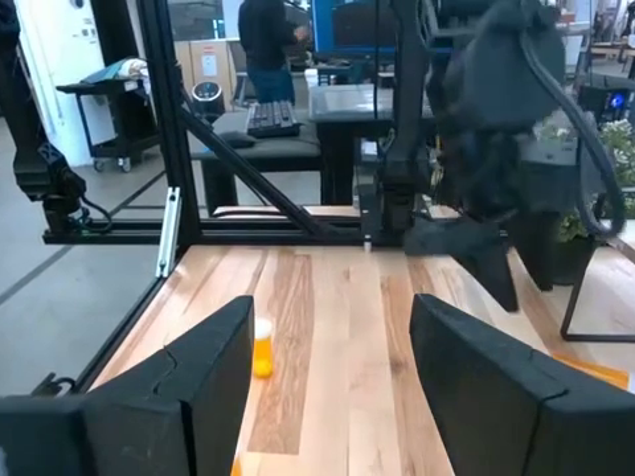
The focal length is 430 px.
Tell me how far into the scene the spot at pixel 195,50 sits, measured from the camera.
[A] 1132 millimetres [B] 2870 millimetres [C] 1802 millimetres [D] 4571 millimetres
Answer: D
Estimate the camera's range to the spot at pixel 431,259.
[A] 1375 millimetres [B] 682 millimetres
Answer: B
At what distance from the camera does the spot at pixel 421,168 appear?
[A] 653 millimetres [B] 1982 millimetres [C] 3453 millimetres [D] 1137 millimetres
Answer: A
